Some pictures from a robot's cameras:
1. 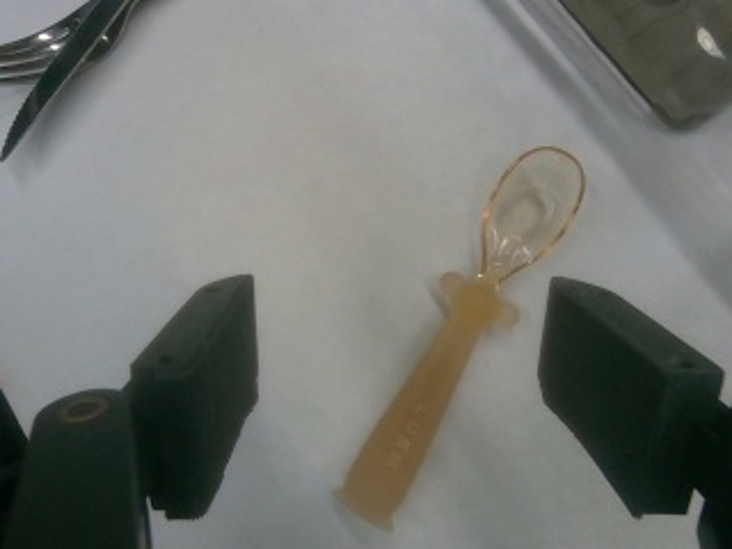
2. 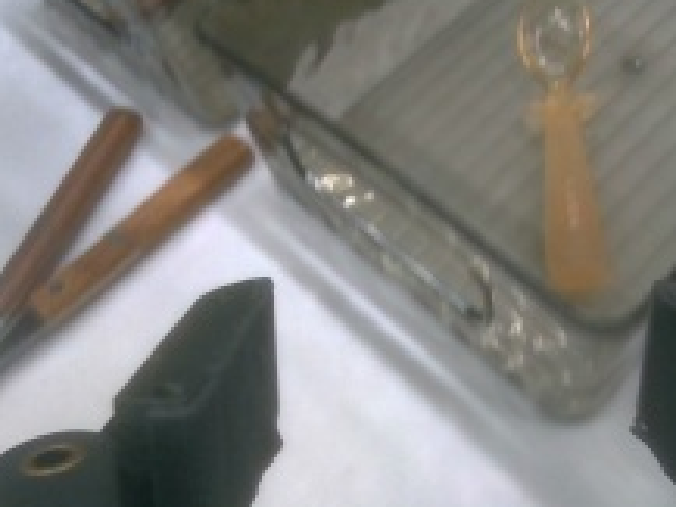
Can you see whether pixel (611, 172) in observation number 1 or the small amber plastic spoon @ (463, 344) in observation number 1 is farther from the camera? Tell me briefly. Pixel (611, 172) in observation number 1.
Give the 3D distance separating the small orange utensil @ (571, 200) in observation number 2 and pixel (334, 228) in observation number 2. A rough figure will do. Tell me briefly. 8 centimeters or so.
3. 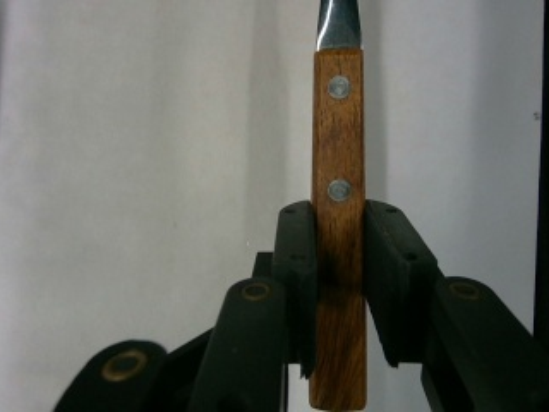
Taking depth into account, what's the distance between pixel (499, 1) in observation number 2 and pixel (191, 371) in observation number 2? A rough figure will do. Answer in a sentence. The distance is about 26 centimeters.
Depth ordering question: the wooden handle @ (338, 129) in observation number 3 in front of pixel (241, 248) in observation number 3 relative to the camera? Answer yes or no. yes
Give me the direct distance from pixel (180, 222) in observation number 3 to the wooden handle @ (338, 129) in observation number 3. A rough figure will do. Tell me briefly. Roughly 9 centimeters.
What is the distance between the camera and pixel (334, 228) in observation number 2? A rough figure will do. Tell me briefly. 24 centimeters, roughly.
